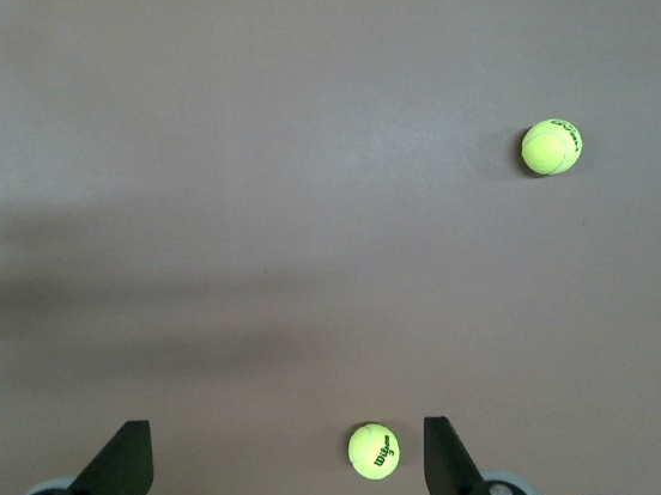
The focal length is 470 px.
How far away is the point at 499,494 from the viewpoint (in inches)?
4.08

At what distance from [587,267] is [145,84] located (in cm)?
63.6

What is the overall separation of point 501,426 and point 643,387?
203mm

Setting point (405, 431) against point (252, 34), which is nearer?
point (252, 34)

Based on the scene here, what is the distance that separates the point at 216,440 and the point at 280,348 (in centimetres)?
16.6

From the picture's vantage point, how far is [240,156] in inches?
24.07

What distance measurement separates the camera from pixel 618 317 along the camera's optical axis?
25.02 inches

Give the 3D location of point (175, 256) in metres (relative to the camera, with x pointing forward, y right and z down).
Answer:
(0.624, -0.211, 0.012)

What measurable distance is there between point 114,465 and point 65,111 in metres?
0.612

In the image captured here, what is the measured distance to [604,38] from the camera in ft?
1.966

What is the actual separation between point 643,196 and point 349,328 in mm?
428

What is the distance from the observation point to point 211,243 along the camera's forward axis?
0.623 m

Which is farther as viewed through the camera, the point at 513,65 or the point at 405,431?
the point at 405,431

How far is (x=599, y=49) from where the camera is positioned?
600 mm

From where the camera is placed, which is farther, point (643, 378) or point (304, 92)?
point (643, 378)

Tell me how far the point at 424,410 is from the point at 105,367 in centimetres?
45.3

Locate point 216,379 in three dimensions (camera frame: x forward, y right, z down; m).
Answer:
(0.641, -0.161, 0.186)

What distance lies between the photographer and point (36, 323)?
63.2 cm

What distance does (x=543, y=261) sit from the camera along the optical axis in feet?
2.058

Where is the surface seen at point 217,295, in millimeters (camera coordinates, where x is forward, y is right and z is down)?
(630, -155, 67)

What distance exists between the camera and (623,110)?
60.8cm
